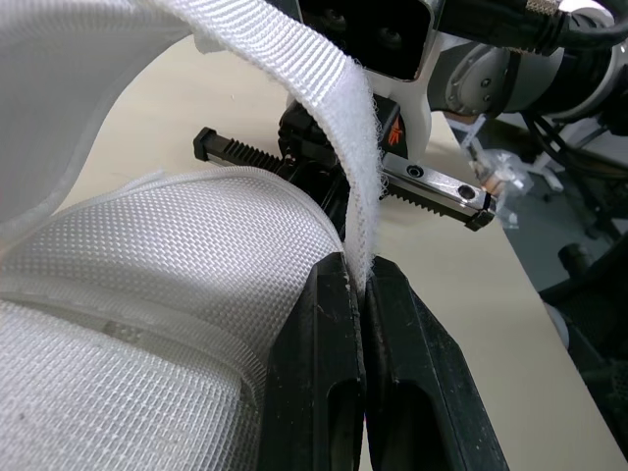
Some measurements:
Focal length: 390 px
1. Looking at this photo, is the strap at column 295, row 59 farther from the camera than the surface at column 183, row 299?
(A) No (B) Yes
A
